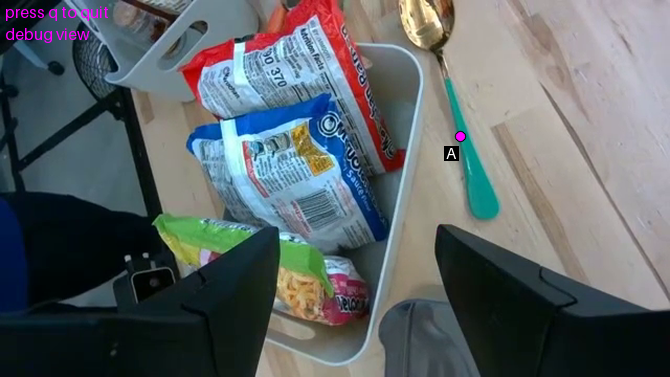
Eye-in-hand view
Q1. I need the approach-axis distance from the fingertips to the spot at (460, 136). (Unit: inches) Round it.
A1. 6 in.

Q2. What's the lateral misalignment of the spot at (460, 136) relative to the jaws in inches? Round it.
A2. 3 in right or so.

